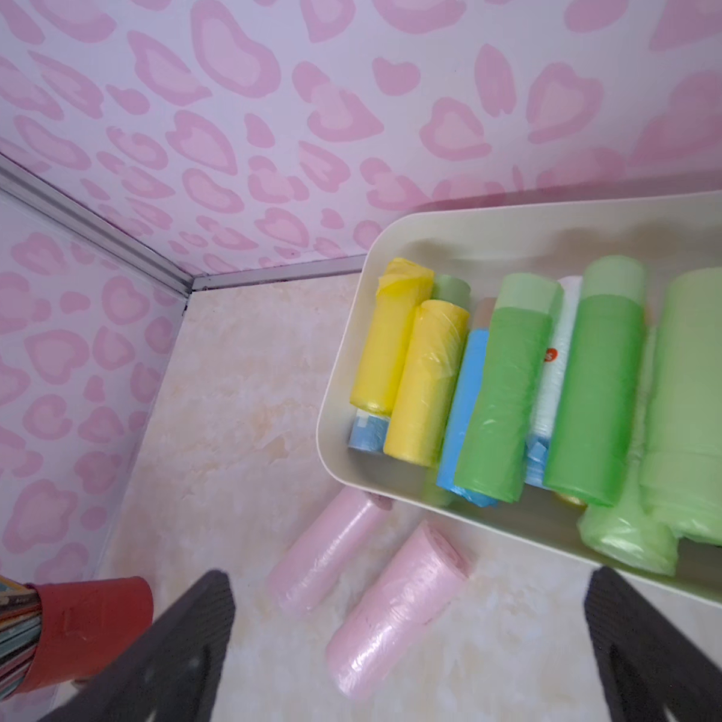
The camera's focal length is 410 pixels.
If you average the pixel positions of the green roll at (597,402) and the red cup, is the result to the right or left of the red cup?
Answer: right
To reach the red cup from the image centre, should the gripper move towards or away from the image's right edge?
Answer: away from
If a pan meant to centre the green roll went the wrong way, which edge of the view would the green roll drift toward, right or left?
Answer: right
If the photo is revealed on screen with an upward wipe, which of the red cup or the green roll shows up first?
Answer: the red cup
